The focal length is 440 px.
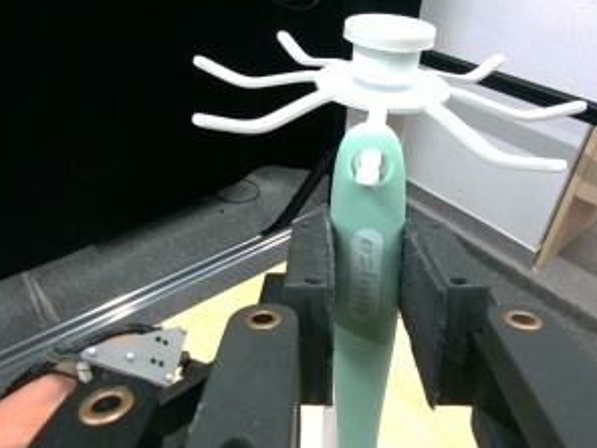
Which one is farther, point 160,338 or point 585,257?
point 585,257

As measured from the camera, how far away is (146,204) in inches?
60.51

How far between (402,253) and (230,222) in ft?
5.513

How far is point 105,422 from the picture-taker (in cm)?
5.5

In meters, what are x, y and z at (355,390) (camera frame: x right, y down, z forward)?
(0.018, 0.052, 0.137)

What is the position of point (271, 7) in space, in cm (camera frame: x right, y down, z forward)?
(-8.5, -69.5, 140.5)

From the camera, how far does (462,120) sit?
1.537 metres

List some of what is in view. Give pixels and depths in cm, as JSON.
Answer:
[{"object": "white rack", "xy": [386, 75], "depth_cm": 12.2}, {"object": "green spatula", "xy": [366, 273], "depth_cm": 10.6}]

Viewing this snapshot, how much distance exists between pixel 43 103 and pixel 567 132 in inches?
57.87

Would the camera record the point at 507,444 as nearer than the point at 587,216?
Yes

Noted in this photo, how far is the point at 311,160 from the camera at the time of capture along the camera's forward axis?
189.2cm

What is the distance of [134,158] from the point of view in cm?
141.1

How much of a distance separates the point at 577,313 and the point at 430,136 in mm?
813

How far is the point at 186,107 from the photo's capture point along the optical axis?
142.6 centimetres

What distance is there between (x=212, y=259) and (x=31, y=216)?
1.825 feet

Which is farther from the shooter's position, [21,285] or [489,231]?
[489,231]

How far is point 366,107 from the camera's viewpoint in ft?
0.347

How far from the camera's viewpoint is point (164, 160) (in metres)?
1.487
